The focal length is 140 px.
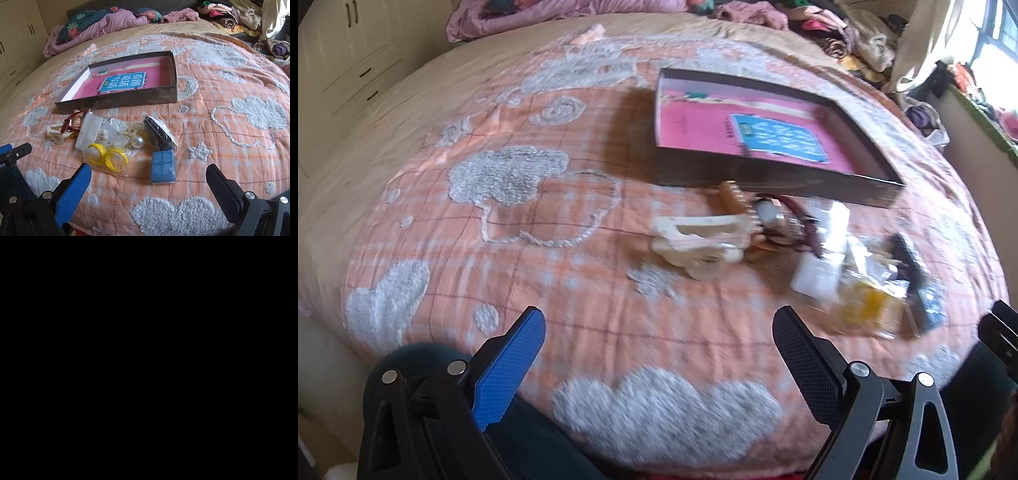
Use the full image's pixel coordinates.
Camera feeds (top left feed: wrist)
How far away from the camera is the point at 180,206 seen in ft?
0.52

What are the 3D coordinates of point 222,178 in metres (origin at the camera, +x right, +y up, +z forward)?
(0.052, -0.041, 0.079)

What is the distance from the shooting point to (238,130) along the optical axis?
20.2cm

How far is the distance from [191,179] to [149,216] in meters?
0.08

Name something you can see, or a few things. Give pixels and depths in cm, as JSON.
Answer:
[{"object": "rigid translucent case", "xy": [89, 131], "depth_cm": 24.3}, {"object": "large pearl earring", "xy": [137, 141], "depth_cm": 22.3}, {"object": "blue moulded block", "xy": [163, 167], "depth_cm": 17.2}]

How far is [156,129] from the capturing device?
21.3 cm

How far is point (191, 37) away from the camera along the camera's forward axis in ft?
2.11

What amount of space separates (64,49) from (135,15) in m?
0.91

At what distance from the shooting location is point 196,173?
0.575 feet

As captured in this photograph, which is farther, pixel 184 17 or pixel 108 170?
pixel 184 17

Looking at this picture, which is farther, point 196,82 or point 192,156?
point 196,82

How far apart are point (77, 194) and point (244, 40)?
1.82 meters

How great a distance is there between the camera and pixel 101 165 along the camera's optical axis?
0.679 ft

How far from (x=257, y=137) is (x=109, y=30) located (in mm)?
1633

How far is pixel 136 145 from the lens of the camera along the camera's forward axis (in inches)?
8.86

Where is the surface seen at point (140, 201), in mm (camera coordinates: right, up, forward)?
(-7, -115, 170)

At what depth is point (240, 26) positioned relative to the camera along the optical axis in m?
1.07

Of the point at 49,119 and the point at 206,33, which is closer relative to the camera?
the point at 49,119
